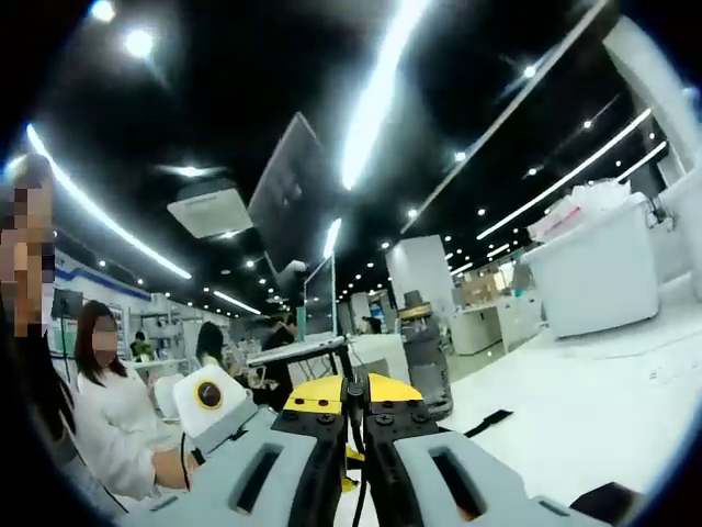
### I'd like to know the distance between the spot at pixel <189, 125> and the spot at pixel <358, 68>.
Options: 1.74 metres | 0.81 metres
1.74 metres

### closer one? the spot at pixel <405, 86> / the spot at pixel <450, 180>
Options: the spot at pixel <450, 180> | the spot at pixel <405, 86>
the spot at pixel <405, 86>

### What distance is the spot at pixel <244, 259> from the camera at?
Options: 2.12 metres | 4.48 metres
4.48 metres

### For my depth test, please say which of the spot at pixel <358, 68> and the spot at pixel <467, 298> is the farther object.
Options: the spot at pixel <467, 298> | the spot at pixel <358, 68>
the spot at pixel <467, 298>

